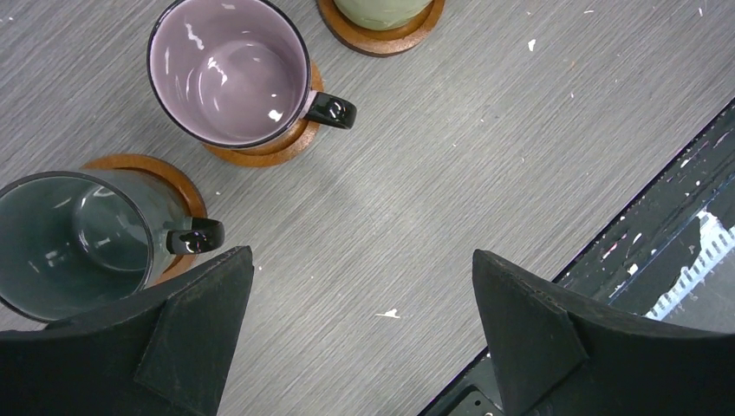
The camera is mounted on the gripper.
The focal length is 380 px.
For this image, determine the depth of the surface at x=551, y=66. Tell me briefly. The surface at x=551, y=66 appears at a camera distance of 13.7in.
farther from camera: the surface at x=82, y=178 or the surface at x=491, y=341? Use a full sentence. Comparing the surface at x=491, y=341 and the surface at x=82, y=178, the more distant object is the surface at x=82, y=178.
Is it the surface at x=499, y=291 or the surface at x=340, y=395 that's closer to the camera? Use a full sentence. In the comparison between the surface at x=499, y=291 and the surface at x=340, y=395, the closer to the camera is the surface at x=499, y=291.
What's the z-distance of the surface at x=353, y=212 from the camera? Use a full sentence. The estimated depth of the surface at x=353, y=212 from the camera is 13.1in.
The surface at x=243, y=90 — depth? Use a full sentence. As far as I can tell, the surface at x=243, y=90 is 11.4in from the camera.
